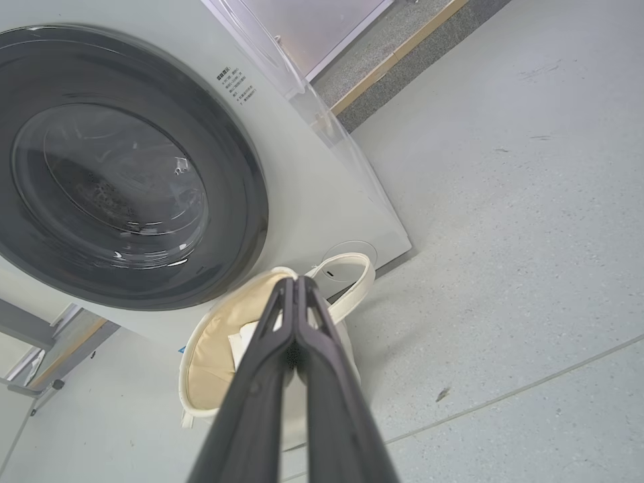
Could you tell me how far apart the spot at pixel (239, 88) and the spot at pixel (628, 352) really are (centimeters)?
56.4 cm
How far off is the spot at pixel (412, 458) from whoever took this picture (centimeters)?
46.1 cm
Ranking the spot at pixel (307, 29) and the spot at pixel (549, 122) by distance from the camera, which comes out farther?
The spot at pixel (307, 29)
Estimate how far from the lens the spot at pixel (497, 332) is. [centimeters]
49.1 cm
